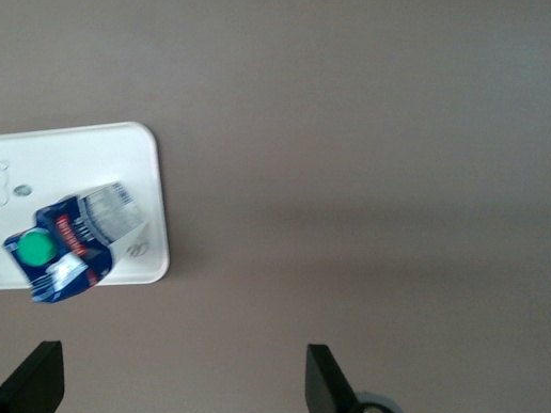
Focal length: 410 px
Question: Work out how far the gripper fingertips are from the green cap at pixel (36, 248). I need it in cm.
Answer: That's about 27.0 centimeters.

